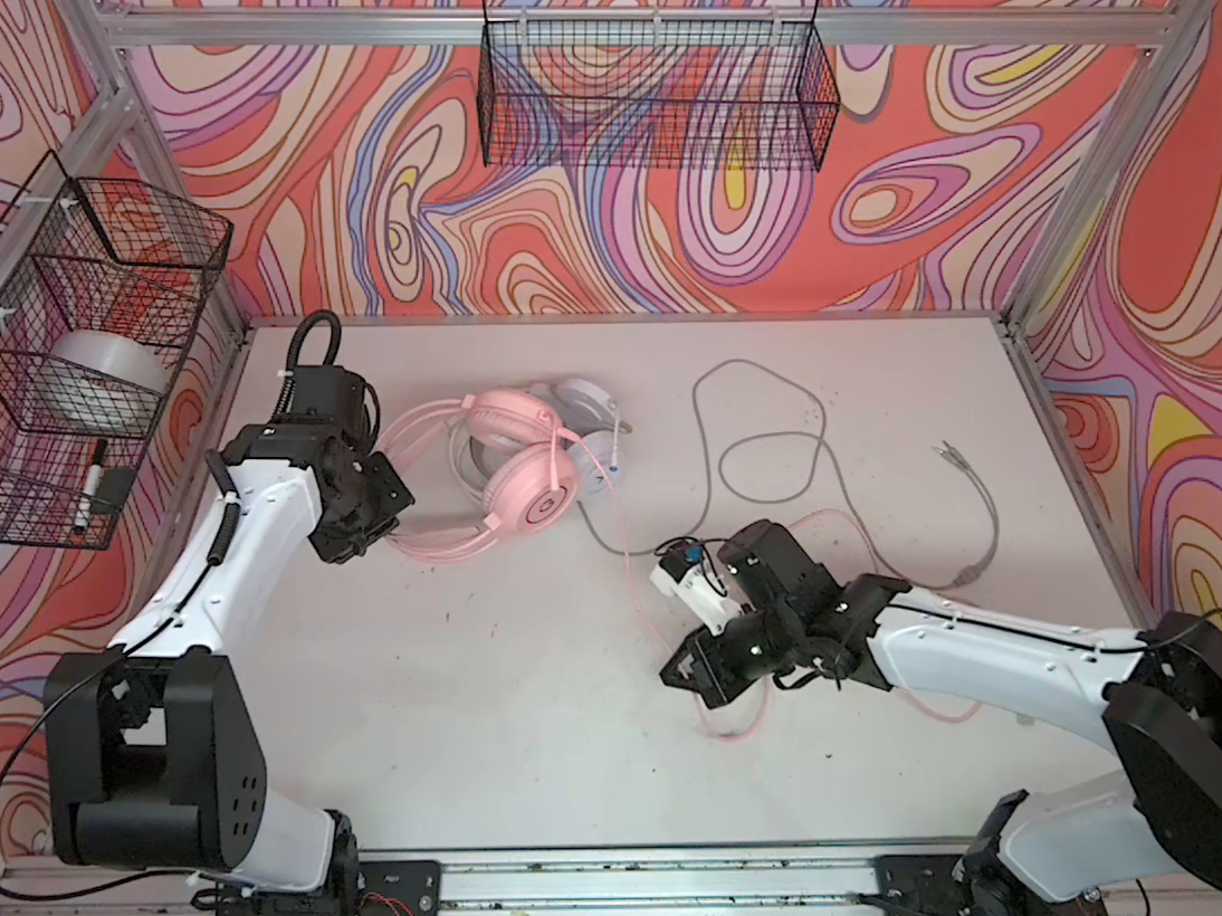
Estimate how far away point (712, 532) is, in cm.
101.0
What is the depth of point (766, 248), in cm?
120.5
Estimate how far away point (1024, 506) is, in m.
1.040
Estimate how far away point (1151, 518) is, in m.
0.990
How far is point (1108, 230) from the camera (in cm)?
108.8
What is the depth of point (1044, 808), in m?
0.622
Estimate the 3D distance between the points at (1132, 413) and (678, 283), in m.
0.622
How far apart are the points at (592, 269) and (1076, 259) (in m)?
0.689
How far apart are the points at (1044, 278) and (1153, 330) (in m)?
0.256
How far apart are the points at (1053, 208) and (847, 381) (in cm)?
37.5
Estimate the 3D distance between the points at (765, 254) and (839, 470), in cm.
34.6
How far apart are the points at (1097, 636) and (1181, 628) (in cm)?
4.7
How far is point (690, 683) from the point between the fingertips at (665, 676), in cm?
4.0
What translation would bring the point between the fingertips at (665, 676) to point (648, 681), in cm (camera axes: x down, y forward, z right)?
2.2, 4.6, -1.4
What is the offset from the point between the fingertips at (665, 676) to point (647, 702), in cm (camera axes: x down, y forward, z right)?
3.9, 3.4, -1.6
